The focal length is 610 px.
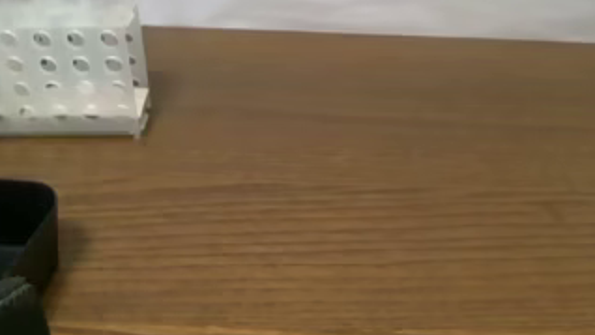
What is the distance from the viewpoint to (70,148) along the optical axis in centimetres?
45.3

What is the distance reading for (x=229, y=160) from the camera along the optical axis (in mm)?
441

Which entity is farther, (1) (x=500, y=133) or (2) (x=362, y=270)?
(1) (x=500, y=133)

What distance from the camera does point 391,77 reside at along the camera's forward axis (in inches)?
21.48

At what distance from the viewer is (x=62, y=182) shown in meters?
0.420

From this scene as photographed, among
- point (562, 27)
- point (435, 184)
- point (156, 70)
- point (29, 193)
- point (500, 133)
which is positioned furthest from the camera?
point (562, 27)

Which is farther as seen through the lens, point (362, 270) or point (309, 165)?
point (309, 165)

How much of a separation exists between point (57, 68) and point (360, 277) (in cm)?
25.2

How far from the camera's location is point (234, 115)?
1.614 ft

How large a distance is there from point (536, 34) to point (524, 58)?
5.5cm

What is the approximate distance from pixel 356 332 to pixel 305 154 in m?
0.163

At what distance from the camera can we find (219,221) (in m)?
0.388

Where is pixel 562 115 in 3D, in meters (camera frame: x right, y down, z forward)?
(0.222, -0.044, 0.496)

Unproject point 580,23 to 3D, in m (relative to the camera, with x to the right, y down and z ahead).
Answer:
(0.293, -0.149, 0.606)

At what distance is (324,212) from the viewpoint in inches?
15.56

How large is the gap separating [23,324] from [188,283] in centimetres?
25.1

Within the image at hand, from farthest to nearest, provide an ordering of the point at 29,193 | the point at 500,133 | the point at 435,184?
the point at 500,133
the point at 435,184
the point at 29,193

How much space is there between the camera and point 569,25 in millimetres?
608

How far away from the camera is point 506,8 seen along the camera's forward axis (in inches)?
23.70

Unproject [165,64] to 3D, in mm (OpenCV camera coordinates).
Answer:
(-119, -95, 565)

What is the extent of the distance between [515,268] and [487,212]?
2.01 inches

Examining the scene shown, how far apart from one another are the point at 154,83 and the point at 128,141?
9.1cm

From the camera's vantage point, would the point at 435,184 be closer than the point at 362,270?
No
